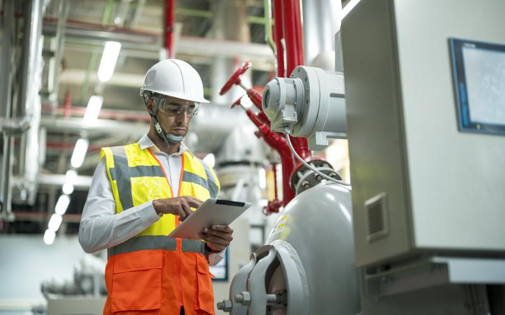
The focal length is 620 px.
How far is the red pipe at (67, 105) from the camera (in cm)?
873.4
